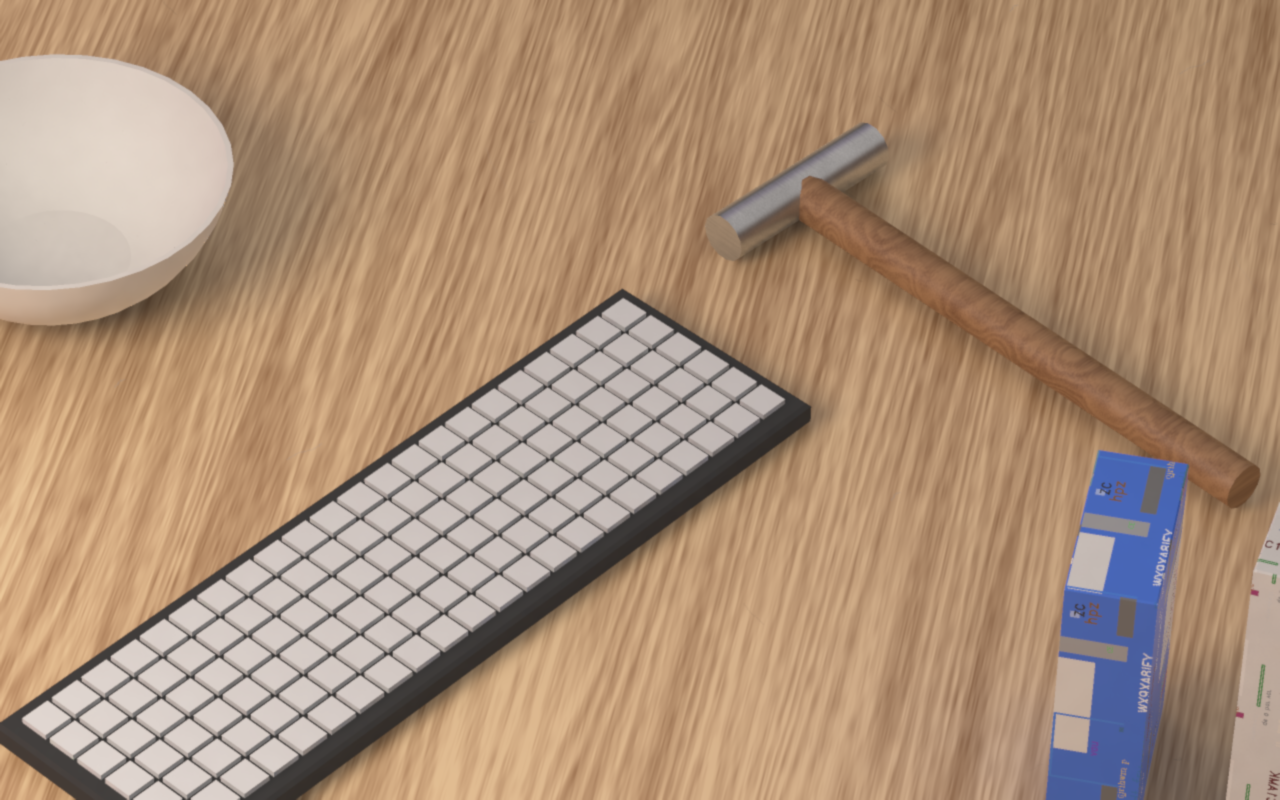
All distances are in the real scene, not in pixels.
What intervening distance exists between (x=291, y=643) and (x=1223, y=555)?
462mm

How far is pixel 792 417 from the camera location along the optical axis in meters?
2.834

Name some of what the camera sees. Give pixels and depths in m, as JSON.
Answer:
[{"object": "box", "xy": [1117, 629], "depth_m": 2.541}]

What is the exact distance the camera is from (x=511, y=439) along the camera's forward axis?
2813mm

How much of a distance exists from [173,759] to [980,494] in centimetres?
43.9

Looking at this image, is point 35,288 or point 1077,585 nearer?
point 1077,585

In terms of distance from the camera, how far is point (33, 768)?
2.662 m

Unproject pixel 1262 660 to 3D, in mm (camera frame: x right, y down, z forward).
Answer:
(280, 117, 2543)

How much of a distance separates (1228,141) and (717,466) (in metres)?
0.388

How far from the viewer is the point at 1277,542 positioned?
99.31 inches

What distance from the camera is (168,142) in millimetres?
2950

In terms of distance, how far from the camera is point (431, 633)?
271.1 centimetres

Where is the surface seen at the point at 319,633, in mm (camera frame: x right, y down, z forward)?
(-154, 112, 2710)

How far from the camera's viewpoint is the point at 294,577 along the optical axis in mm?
2738

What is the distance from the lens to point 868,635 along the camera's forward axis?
8.984 feet

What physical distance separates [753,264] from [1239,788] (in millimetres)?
473

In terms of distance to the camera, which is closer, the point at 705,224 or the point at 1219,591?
the point at 1219,591

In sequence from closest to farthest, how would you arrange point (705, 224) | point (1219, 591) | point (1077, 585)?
point (1077, 585) < point (1219, 591) < point (705, 224)
